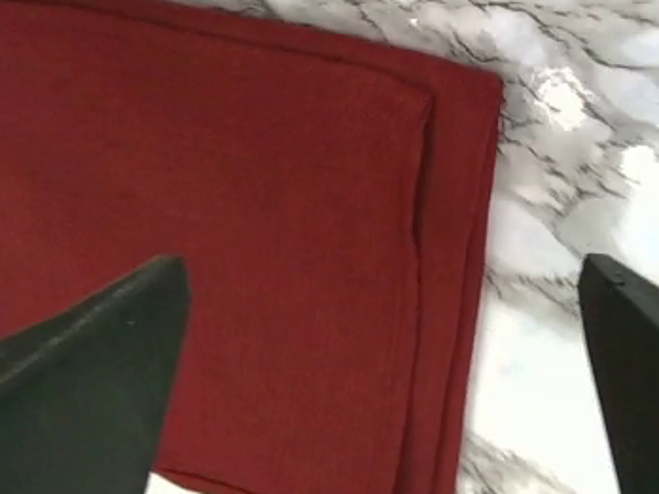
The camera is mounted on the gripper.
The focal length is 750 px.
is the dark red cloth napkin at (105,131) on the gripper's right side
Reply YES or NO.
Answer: NO.
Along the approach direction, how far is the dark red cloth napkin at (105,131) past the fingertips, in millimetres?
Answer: Around 114 mm.
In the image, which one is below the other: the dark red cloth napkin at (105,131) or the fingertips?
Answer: The fingertips.
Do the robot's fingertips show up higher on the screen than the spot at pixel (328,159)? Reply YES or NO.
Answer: NO.
